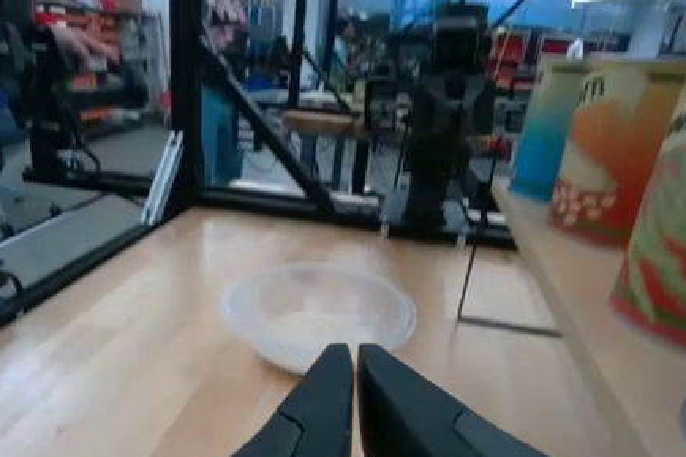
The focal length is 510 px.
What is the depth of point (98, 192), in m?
0.82
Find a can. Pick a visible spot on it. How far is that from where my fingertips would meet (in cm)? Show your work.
Where the fingertips would meet: pixel (359, 370), depth ≈ 10.9 cm
Can: pixel (631, 87), depth ≈ 25.7 cm
Ahead = object depth - fingertip depth = 25.7 - 10.9 = 14.8 cm
Right of the fingertips ≈ 15.4 cm
Down from the fingertips ≈ -11.9 cm
Straight-line distance = √(ahead² + right² + down²) = √(14.8² + 15.4² + (-11.9)²) = 24.5 cm
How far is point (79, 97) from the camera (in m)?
0.81
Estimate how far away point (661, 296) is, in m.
0.19
